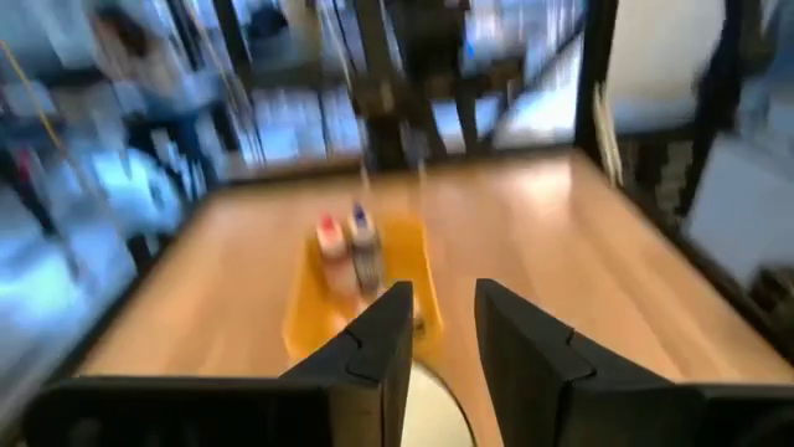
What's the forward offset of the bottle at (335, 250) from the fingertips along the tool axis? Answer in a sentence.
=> That'd be 32.0 cm.
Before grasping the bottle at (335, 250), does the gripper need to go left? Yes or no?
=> Yes.
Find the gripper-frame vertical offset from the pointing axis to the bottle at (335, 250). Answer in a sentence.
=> It's 12.3 cm down in the gripper's frame.
